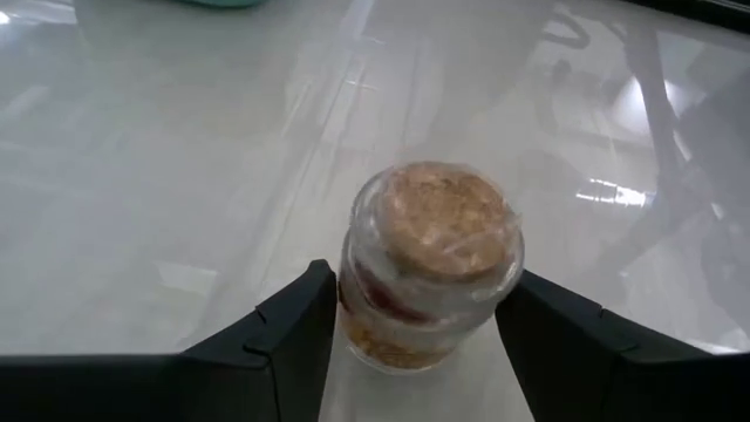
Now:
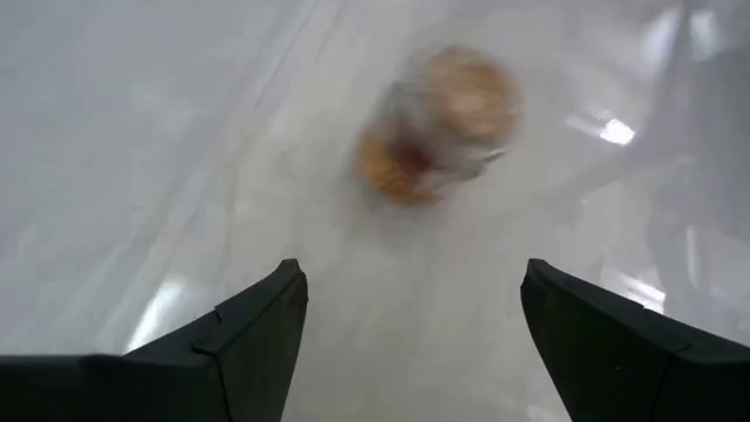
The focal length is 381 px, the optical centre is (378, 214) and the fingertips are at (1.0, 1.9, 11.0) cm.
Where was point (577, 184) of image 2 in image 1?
[614, 257]
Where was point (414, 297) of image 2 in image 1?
out of view
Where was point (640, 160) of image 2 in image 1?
[668, 221]
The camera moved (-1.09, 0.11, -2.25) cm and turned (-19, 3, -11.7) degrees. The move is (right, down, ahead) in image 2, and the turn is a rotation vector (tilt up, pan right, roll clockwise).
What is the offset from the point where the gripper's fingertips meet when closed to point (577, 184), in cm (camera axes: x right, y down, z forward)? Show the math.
Same point in image 1: (614, 257)
Lens distortion: small
Corrected for the turn = (614, 257) rotated by (19, -3, 11.7) degrees = (586, 175)
Shift in x = 586 - 577 = 9 px, too small to triangulate
Depth by eye: about 18.6 cm
Right of the camera = (x - centre x) * depth / focal length = (577 - 378) * 18.6 / 381 = 9.7 cm
Down from the camera = (y - centre y) * depth / focal length = (184 - 214) * 18.6 / 381 = -1.5 cm
From the fingertips = (right, down, depth) - fingertips = (9.7, -1.5, 18.6) - (1.0, 1.9, 11.0) = (8.7, -3.4, 7.6) cm
Between the fingers? no
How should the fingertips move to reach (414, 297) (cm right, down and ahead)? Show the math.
Same point in image 1: out of view, so can't triangulate
Depth by eye: about 13.9 cm
Right of the camera = (x - centre x) * depth / focal length = (414 - 378) * 13.9 / 381 = 1.3 cm
Down from the camera = (y - centre y) * depth / focal length = (297 - 214) * 13.9 / 381 = 3.0 cm
From the fingertips = (right, down, depth) - fingertips = (1.3, 3.0, 13.9) - (1.0, 1.9, 11.0) = (0.3, 1.1, 2.9) cm
Between the fingers? no
